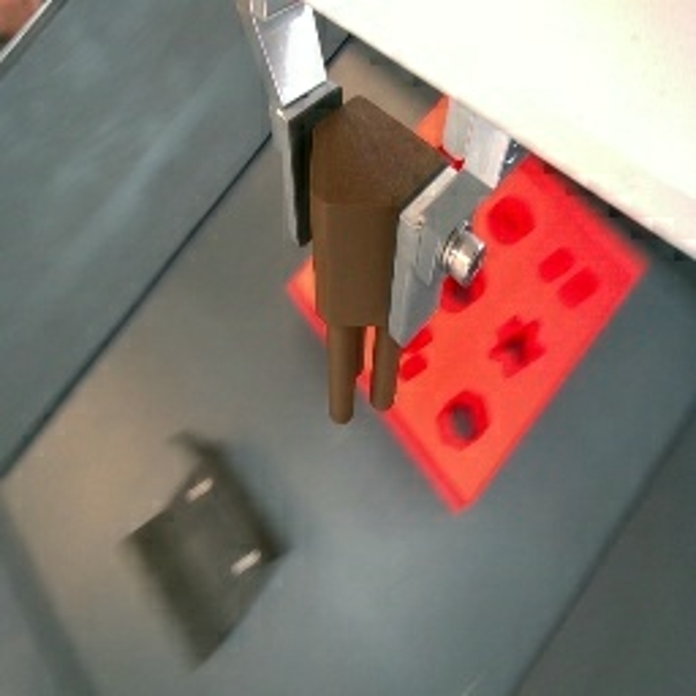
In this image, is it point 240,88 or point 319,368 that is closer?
point 319,368

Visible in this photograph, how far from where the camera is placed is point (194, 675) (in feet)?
1.362

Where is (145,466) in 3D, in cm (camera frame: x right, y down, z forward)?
(-21.5, 9.8, 46.7)

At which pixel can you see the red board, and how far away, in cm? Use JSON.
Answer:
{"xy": [517, 333], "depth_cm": 38.4}

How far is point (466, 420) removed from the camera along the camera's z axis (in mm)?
396

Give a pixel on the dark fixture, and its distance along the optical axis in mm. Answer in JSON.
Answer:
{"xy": [202, 542], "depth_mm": 433}

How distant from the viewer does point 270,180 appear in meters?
0.515

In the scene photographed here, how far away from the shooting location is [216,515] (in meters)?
0.437

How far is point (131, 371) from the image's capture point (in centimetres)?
49.3

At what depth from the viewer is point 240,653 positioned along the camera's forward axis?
1.353 ft

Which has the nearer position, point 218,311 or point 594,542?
point 594,542

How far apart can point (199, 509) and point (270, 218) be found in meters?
0.258

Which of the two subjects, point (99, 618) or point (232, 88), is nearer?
point (99, 618)

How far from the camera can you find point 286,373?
46.3 centimetres

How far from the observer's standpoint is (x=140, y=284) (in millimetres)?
501

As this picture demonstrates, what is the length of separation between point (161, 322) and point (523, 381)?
1.298ft

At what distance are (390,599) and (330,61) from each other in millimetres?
476

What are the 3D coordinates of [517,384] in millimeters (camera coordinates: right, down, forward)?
(157, 25, 374)

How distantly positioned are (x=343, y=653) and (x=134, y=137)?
0.463 m
